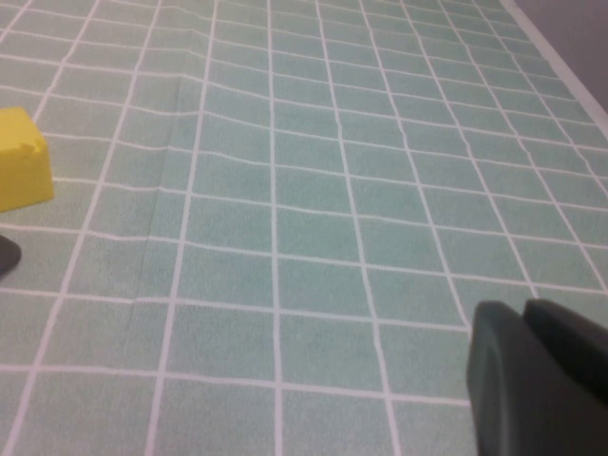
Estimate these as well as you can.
I'd like the distance from the camera to the yellow cube @ (19, 171). (Unit: centimeters)
Answer: 29.6 cm.
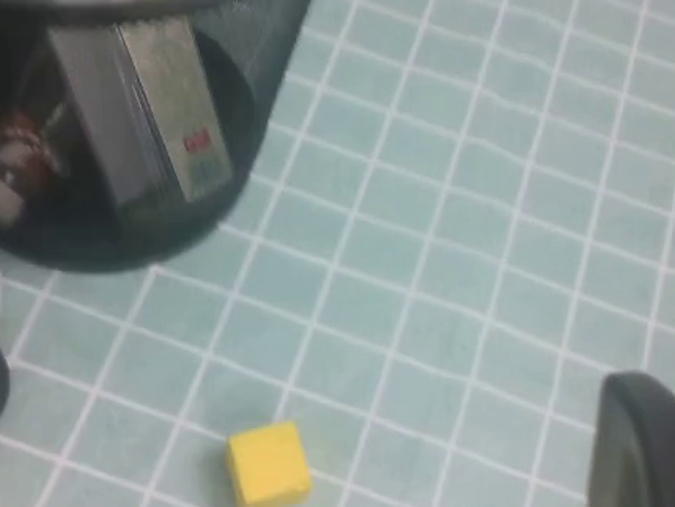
I'd like the distance from the camera to the wastebasket @ (84, 62). (Unit: centimeters)
Answer: 42.5 cm.
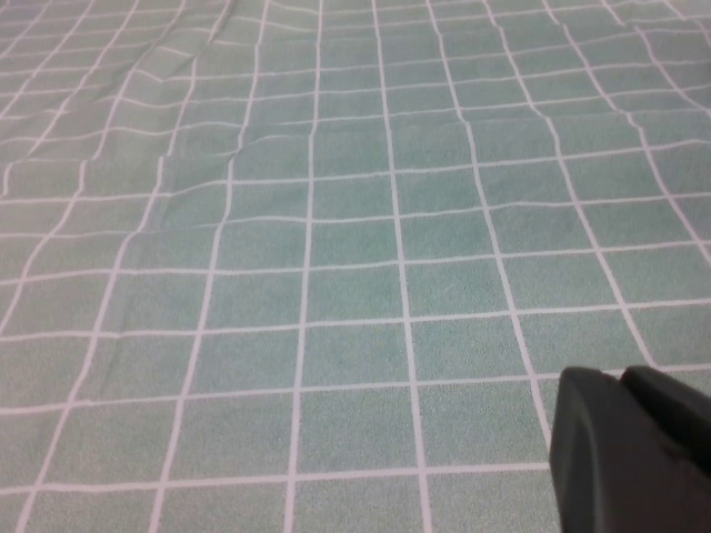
I'd like the distance from the camera to the pale green cloth @ (333, 278). (Unit: centimeters)
Answer: 33.4 cm.
